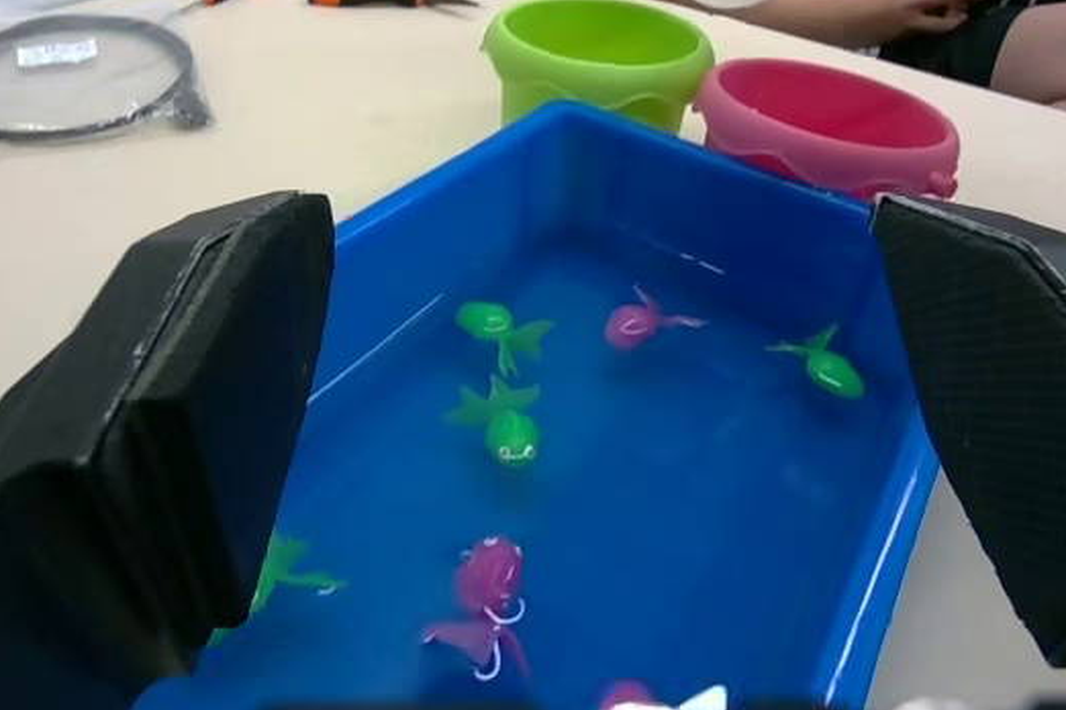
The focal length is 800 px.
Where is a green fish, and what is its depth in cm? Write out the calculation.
Location: (489, 323)
Edge pixels: (459, 327), (537, 351)
Size in pixels = √((537 - 459)² + (351 - 327)²) = 82 px
Actual size ≈ 3.2 cm
Depth = focal length × actual size / size in pixels = 800 × 3.2 / 82 = 31.2 cm
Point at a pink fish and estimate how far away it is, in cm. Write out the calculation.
Location: (489, 580)
Edge pixels: (469, 551), (478, 679)
Size in pixels = √((478 - 469)² + (679 - 551)²) = 128 px
Actual size ≈ 3.4 cm
Depth = focal length × actual size / size in pixels = 800 × 3.4 / 128 = 21.2 cm
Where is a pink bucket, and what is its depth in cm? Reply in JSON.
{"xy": [832, 115], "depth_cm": 38.8}
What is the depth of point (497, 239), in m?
0.336
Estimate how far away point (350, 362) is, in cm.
28.5
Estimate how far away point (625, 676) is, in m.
0.211
